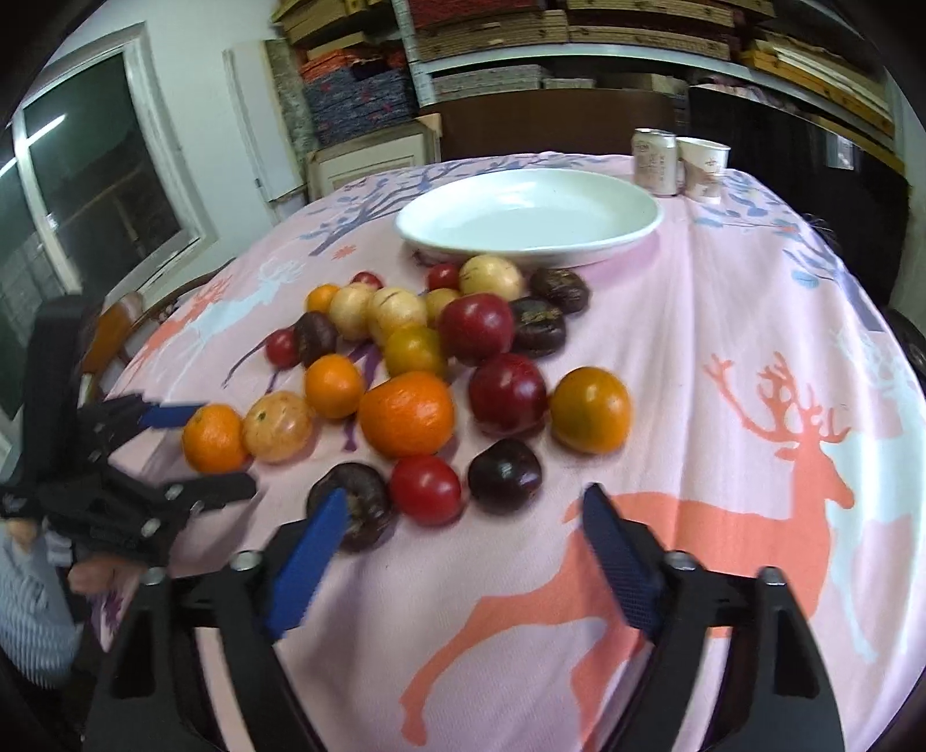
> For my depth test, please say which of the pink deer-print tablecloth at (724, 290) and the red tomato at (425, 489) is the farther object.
The pink deer-print tablecloth
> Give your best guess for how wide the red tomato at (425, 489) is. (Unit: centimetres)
About 3.0 cm
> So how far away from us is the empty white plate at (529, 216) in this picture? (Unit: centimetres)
About 34.8 cm
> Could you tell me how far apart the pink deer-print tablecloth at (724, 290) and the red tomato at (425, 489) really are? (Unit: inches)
About 10.3 in
